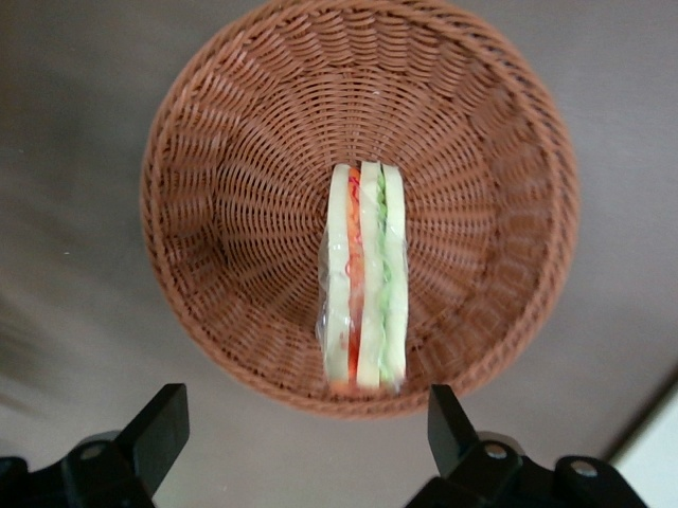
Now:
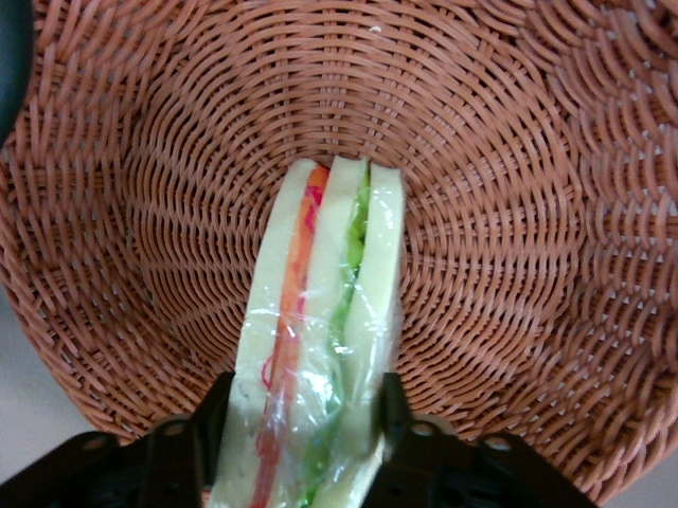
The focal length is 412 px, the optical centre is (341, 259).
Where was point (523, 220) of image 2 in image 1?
[463, 197]
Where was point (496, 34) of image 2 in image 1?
[441, 96]
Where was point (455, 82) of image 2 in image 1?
[420, 121]
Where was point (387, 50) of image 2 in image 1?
[382, 104]
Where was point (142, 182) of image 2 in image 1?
[229, 182]
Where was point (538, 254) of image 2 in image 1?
[472, 218]
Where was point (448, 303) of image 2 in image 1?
[422, 249]
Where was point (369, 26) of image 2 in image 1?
[372, 91]
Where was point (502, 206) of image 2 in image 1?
[450, 189]
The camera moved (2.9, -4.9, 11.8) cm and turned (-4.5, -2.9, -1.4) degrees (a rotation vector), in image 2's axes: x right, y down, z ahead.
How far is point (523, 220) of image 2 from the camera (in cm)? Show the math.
In image 1: (463, 197)
Lens distortion: small
Without the rotation = (463, 197) rotated by (4.5, 2.9, 1.4) degrees = (490, 165)
Parallax in y = 165 - 220 = -55 px
Pixels from centre = 165 - 259 = -94 px
Depth = (focal length * move down - pixels from centre * move ahead) / parallax = (412 * (-4.9) - (-94) * 11.8) / (-55) = (-2018.8 - (-1109.2)) / (-55) = -909.6 / (-55) = 16.5 cm
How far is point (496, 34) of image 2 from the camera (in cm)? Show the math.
In image 1: (441, 96)
Lens distortion: small
Without the rotation = (441, 96) rotated by (4.5, 2.9, 1.4) degrees = (472, 58)
Parallax in x = 472 - 496 = -24 px
Pixels from centre = 472 - 341 = 131 px
Depth = (focal length * move right - pixels from centre * move ahead) / parallax = (412 * 2.9 - 131 * 11.8) / (-24) = (1194.8 - 1545.8) / (-24) = -351 / (-24) = 14.6 cm
